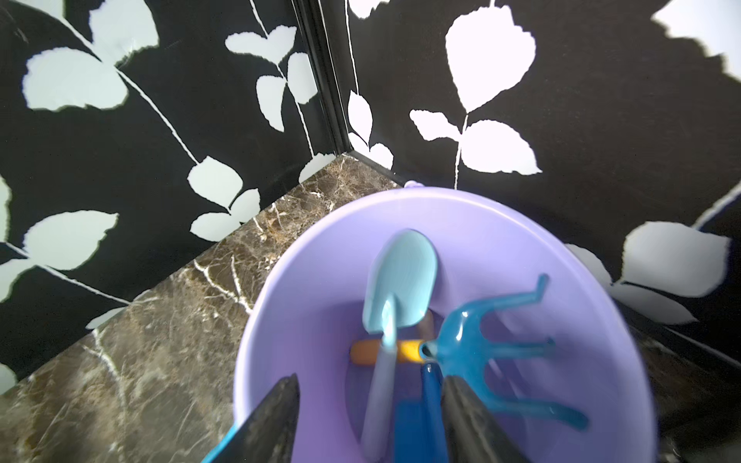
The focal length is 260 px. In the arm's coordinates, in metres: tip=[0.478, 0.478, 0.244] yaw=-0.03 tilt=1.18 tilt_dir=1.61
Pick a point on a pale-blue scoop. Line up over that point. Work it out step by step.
Pale-blue scoop: pixel (400, 280)
Where the gripper would land: (404, 446)
Gap right in the picture ≈ 0.012 m
Gap up in the picture ≈ 0.104 m
Picture right, in the arm's axes = (cos(yaw), sin(yaw)) = (cos(-0.03), sin(-0.03)) = (1.000, -0.030)
Picture up, in the arm's axes = (-sin(yaw), cos(yaw)) = (0.030, 1.000)
Move = gap right · picture right + gap up · picture up = 0.012 · (1.000, -0.030) + 0.104 · (0.030, 1.000) = (0.015, 0.104) m
Target = tip + move = (0.478, 0.478) + (0.015, 0.104) = (0.493, 0.582) m
Distance to move = √(0.015² + 0.104²) = 0.105 m
Lined up already (within 0.02 m)? 0.105 ≥ 0.02, so no
